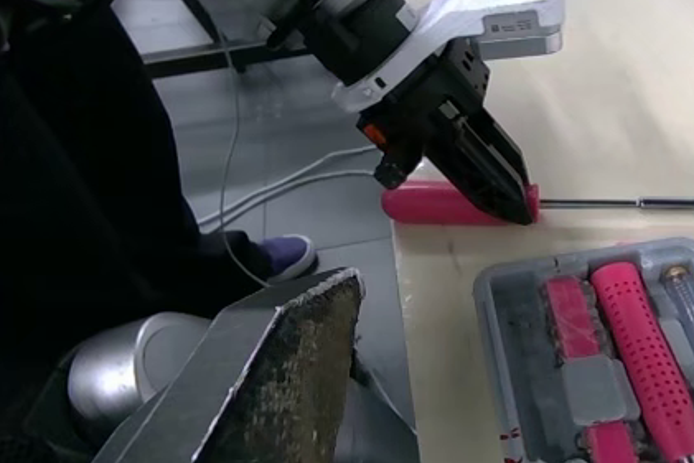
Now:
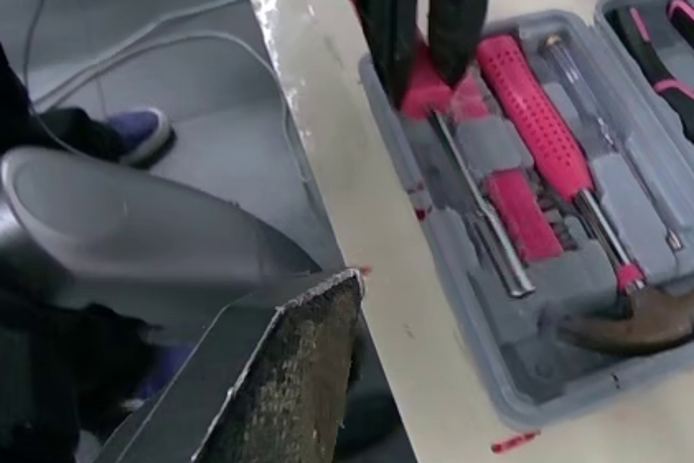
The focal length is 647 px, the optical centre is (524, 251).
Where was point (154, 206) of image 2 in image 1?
hidden
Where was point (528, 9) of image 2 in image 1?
[654, 236]
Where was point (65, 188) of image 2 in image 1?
[192, 353]
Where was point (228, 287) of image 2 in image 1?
hidden
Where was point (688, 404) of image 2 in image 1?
out of view
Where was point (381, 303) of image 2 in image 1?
out of view
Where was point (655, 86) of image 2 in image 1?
out of view
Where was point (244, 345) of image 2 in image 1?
on the gripper
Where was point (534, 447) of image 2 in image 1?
out of view
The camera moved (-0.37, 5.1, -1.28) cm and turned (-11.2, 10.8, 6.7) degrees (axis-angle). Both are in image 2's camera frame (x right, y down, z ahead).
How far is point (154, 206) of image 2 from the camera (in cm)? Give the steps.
In image 1: hidden, so can't triangulate
Depth by eye: about 39.4 cm
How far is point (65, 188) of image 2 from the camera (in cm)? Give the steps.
In image 1: (192, 353)
Lens distortion: too large to triangulate
Depth by eye: about 35.3 cm
